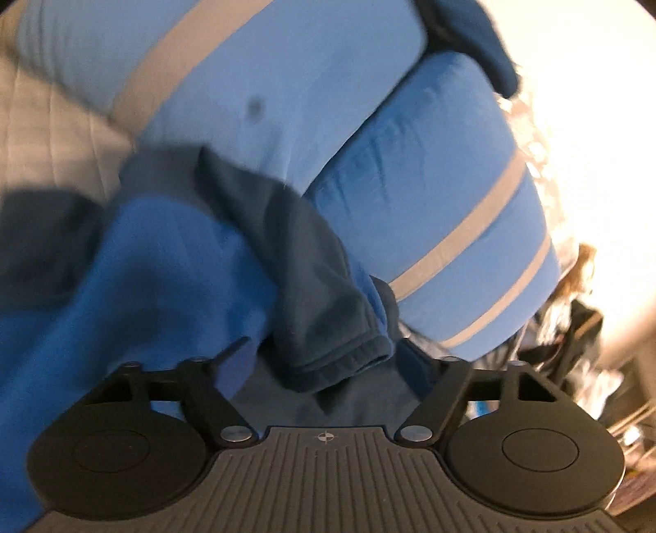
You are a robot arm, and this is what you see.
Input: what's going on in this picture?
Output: a black gripper is in front of a crumpled blue and dark grey garment, with blue cushions with tan stripes behind it and some clutter off to the right.
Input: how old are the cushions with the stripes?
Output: i can't tell their age from a photo.
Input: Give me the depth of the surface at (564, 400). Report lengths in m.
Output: 0.063
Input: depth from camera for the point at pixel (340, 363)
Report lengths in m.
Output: 0.192
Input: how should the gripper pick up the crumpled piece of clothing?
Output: pinch a raised fold of the fabric and lift slowly so it doesn't snag or slip.
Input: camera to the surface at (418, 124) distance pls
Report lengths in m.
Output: 0.280
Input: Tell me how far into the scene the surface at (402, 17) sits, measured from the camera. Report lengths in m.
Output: 0.215
